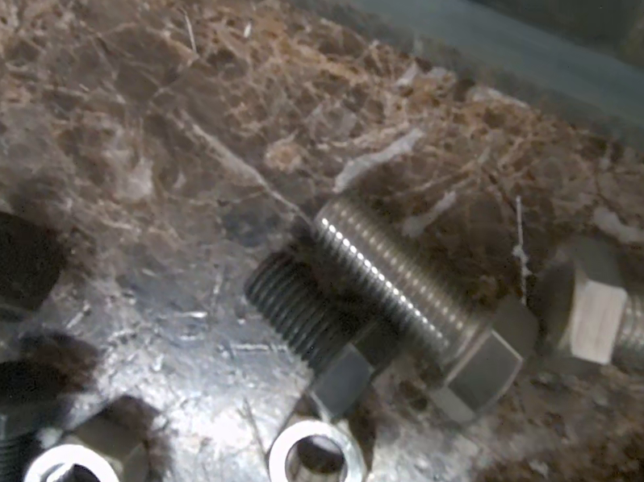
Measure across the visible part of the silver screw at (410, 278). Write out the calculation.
Real size ≈ 4.9 cm
Opposite edges: (336, 197), (509, 387)
Size in pixels = √((509 − 336)² + (387 − 197)²) = 257 px
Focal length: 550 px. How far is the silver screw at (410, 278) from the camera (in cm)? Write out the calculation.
Depth = focal length × real size ÷ size in pixels = 550 × 4.9 ÷ 257 = 10.5 cm
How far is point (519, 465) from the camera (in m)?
0.130
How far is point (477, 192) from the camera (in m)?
0.126
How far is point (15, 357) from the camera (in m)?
0.135
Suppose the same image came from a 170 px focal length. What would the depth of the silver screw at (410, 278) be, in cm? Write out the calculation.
Depth = focal length × real size ÷ size in pixels = 170 × 4.9 ÷ 257 = 3.2 cm
